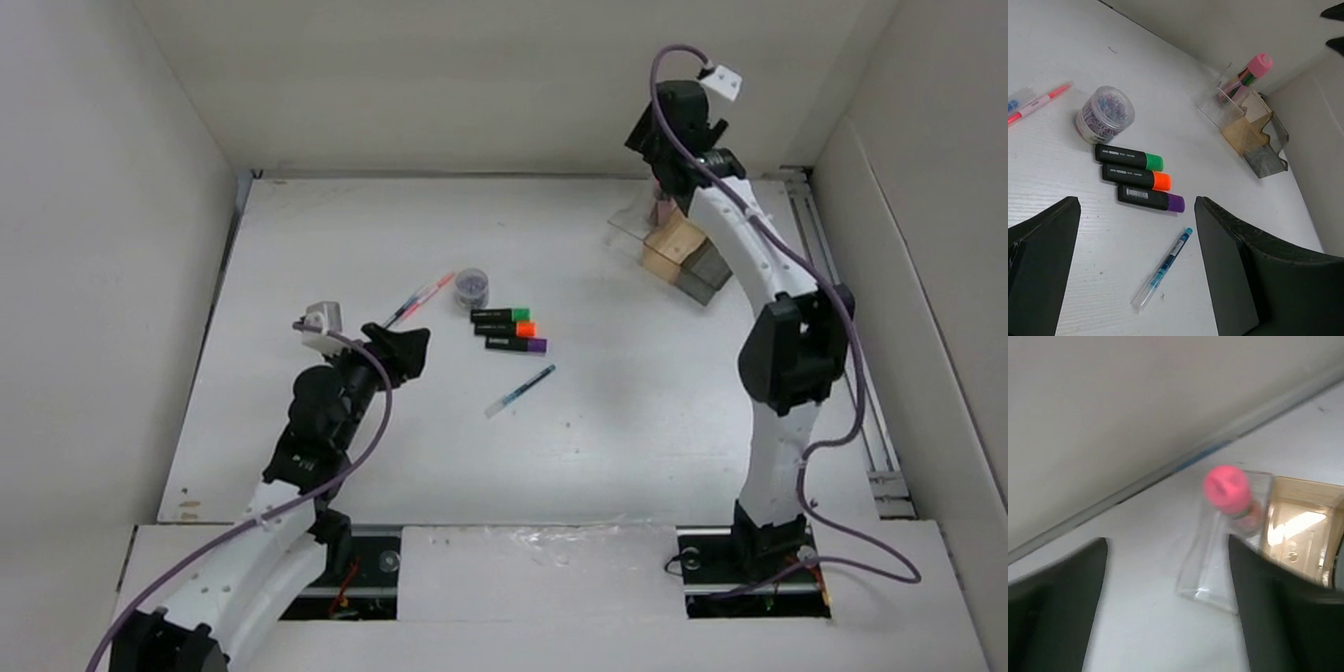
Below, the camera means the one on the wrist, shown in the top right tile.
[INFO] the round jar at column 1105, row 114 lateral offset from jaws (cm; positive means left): 4.4
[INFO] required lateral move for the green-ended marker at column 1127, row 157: left
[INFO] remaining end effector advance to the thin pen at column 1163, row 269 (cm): 3.8
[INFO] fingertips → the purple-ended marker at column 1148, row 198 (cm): 21.2
